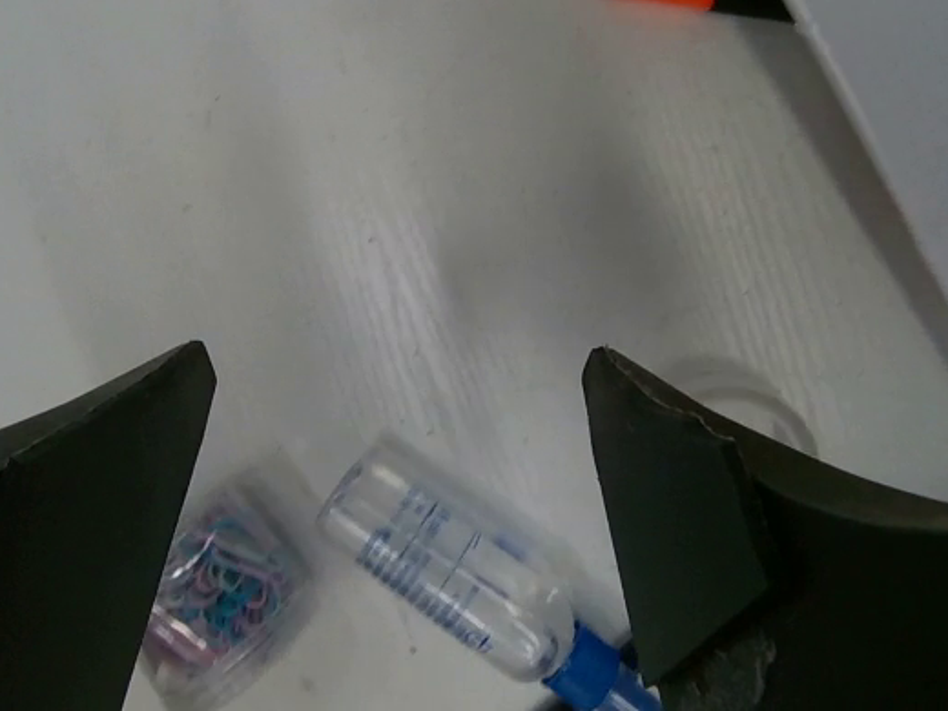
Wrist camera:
the blue cap @ column 582, row 682 L/R: Right
